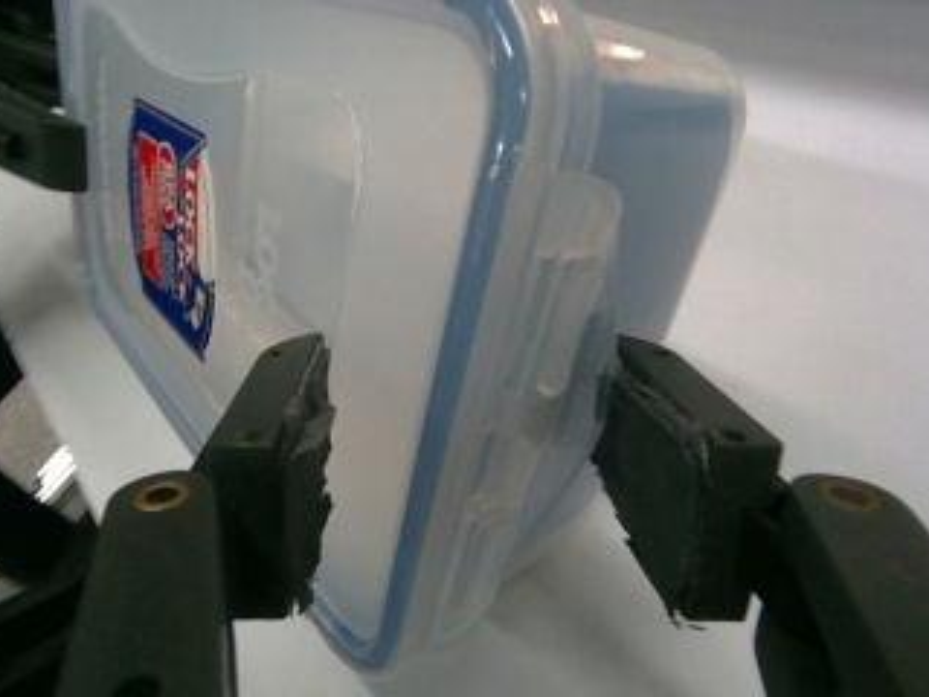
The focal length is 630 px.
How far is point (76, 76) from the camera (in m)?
0.201
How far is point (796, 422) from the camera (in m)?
0.151
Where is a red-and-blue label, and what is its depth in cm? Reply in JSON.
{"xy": [184, 219], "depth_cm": 17.6}
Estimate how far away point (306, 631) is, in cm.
18.1
